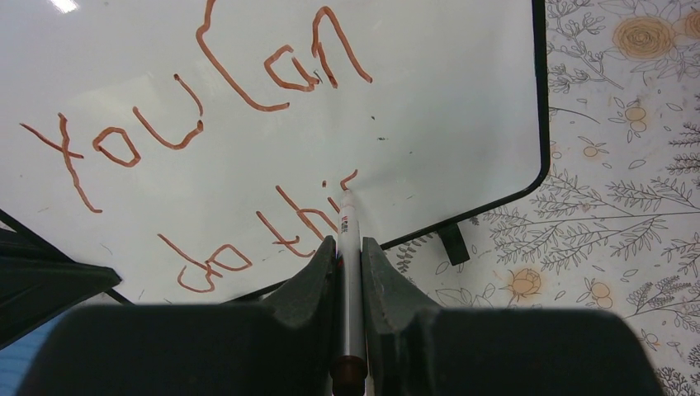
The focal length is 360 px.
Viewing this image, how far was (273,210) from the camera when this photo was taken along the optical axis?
0.706ft

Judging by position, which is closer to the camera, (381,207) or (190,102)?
(190,102)

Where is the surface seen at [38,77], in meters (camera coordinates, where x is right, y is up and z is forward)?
(-0.141, 0.056, 0.158)

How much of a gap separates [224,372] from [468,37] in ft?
0.574

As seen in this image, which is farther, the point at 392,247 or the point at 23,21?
the point at 392,247

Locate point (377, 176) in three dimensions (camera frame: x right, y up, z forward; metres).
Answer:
(0.014, 0.015, 0.208)

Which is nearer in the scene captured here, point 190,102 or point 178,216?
point 190,102

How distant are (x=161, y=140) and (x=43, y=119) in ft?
0.173

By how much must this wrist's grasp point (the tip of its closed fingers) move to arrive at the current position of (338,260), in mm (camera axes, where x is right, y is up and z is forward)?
(-5, -3, -18)

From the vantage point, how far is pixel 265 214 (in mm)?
217

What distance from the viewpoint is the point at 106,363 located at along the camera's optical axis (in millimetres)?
31

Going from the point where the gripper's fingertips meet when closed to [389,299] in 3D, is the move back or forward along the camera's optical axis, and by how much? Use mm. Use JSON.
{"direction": "back", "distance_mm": 66}

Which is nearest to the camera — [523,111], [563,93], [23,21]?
[23,21]

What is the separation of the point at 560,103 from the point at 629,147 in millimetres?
55

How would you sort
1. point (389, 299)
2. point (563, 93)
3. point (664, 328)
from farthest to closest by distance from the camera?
point (563, 93), point (664, 328), point (389, 299)

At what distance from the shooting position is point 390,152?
19.8 cm

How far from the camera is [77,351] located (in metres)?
0.032

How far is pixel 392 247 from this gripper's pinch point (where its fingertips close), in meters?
0.124

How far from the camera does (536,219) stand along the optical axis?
250mm

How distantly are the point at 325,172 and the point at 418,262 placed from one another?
0.106 m

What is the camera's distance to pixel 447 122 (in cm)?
19.1

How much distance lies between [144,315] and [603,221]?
0.279m

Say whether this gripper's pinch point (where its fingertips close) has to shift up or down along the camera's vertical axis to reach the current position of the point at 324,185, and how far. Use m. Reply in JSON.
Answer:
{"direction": "up", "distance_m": 0.028}

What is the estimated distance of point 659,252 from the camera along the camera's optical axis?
0.226m

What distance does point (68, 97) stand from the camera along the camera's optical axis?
0.539 feet

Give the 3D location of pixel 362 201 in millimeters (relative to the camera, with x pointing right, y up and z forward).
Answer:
(6, 0, 218)

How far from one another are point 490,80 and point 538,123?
4.3 cm
